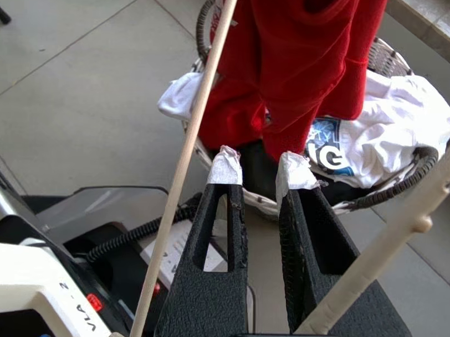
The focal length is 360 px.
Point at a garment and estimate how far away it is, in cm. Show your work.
Position in the image: (358, 149)
Edges: (333, 179), (433, 87)
Size in pixels = sqrt((433 - 333)^2 + (179 - 87)^2) = 136 px
Real size ≈ 20.9 cm
Distance = focal length * real size / size in pixels = 360 * 20.9 / 136 = 55.3 cm
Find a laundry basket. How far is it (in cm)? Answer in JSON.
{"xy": [388, 65], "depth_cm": 59.9}
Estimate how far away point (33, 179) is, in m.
0.929
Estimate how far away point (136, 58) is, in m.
1.019
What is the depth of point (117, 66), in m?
1.015
